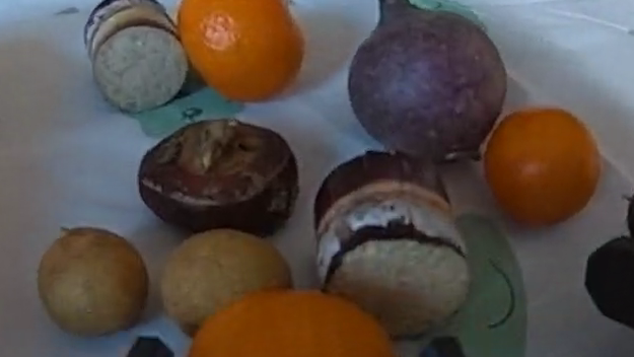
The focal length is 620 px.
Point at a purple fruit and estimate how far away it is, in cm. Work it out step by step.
Position in the image: (427, 82)
Edges: (358, 48), (506, 86)
Span in the image = √((506 - 358)² + (86 - 48)²) = 153 px
Real span ≈ 4.5 cm
Distance = focal length · real span / span in the image = 620 · 4.5 / 153 = 18.2 cm
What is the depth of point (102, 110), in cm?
20.8
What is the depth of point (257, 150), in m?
0.162
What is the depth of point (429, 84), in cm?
16.6
